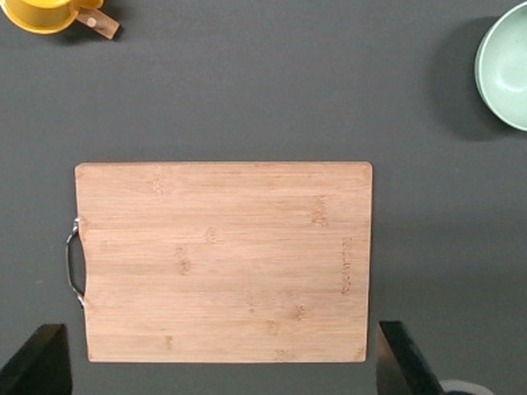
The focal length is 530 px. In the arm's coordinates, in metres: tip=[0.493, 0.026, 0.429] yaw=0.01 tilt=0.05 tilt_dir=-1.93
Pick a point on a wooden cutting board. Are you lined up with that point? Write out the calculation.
Wooden cutting board: pixel (227, 254)
Going straight down, the gripper lands at: (256, 160)
Offset right in the image ≈ -0.036 m
Offset up in the image ≈ -0.108 m
Image right, in the arm's axes = (cos(yaw), sin(yaw)) = (cos(0.01), sin(0.01)) = (1.000, 0.010)
Image up, in the arm's axes = (-sin(yaw), cos(yaw)) = (-0.010, 1.000)
Move = offset right * image right + offset up * image up = -0.036 * (1.000, 0.010) + (-0.108) * (-0.010, 1.000) = (-0.035, -0.108) m
New position = tip + move = (0.493, 0.026) + (-0.035, -0.108) = (0.458, -0.082) m
Distance to move = sqrt((-0.035)^2 + (-0.108)^2) = 0.114 m
Lined up (within 0.02 m)? 0.114 >= 0.02, so no
